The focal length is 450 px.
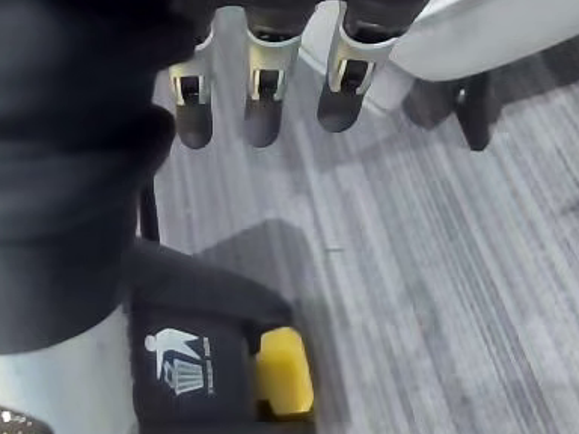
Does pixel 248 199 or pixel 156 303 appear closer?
pixel 156 303

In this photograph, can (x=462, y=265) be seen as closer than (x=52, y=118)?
No

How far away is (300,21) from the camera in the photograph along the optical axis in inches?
5.01

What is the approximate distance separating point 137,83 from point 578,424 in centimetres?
62.6

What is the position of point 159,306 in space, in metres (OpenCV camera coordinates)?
(-0.143, 0.099, 0.486)

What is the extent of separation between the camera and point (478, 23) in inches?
15.03

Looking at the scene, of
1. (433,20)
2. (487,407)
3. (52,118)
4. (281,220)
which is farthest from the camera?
(281,220)

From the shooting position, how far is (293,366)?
677 mm

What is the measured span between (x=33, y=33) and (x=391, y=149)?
732 mm

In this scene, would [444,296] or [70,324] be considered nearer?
[70,324]

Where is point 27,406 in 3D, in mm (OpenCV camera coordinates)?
(-40, 29, 64)

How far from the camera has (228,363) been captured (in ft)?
1.859

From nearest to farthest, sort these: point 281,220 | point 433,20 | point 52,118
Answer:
point 52,118, point 433,20, point 281,220

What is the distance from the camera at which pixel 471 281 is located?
63.3 cm

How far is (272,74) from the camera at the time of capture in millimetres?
158

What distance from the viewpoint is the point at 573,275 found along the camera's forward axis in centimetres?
58.0

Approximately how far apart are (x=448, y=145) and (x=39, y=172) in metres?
0.706

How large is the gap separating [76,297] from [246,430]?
54.2 cm

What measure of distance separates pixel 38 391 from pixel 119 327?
1.5 centimetres

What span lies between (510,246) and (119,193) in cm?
63.6

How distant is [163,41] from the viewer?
4.9 cm

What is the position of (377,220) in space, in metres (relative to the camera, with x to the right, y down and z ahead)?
(0.127, 0.006, 0.723)

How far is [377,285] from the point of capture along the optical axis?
69.3cm
